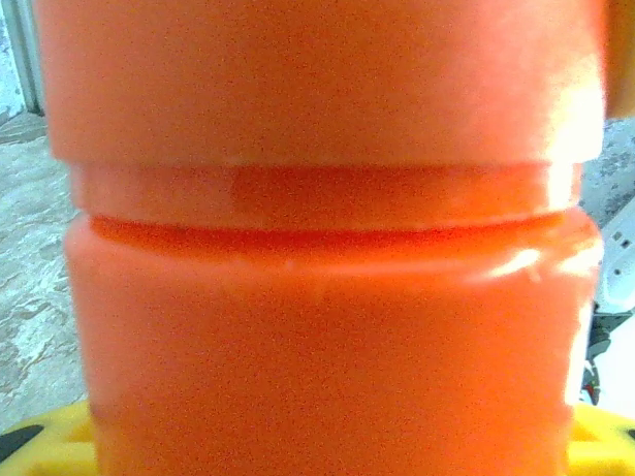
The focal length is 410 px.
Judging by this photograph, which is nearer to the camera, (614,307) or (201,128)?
(201,128)

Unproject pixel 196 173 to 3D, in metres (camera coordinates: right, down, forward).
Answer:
(-0.013, -0.007, 0.044)

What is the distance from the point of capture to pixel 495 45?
0.038 metres

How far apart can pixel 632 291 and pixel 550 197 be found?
42.1cm

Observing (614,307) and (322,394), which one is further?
(614,307)

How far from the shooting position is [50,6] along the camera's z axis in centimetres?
4.7

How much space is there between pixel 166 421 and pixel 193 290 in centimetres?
1.8

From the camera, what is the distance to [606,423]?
0.064m

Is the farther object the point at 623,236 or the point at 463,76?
the point at 623,236

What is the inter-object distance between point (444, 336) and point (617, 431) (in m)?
0.043

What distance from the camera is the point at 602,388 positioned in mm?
516

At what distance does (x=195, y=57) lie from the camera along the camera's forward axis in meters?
0.040

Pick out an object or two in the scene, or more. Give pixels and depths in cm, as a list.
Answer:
- orange pill bottle (321, 298): 4.2 cm

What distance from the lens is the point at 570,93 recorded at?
0.042 metres

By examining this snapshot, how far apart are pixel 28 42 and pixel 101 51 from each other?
0.750 meters

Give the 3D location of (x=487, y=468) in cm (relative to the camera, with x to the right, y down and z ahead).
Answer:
(2.1, 2.8, 4.8)

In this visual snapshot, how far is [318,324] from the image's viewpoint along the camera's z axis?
0.141 ft

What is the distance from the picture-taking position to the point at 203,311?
0.044 m
